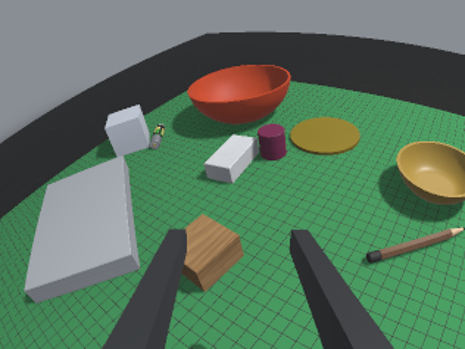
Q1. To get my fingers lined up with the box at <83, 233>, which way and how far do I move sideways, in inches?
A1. Best guess: 5.7 inches to the left.

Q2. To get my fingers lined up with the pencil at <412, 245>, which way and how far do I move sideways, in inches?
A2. Best guess: 5.5 inches to the right.

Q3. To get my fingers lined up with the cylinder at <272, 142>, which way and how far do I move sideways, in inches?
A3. Best guess: 1.7 inches to the right.

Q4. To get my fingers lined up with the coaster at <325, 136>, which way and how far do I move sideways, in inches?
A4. Best guess: 4.4 inches to the right.

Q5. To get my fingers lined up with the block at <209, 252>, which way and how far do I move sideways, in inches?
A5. Best guess: 0.7 inches to the left.

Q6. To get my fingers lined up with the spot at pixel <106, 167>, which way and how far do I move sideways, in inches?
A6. Best guess: 6.1 inches to the left.

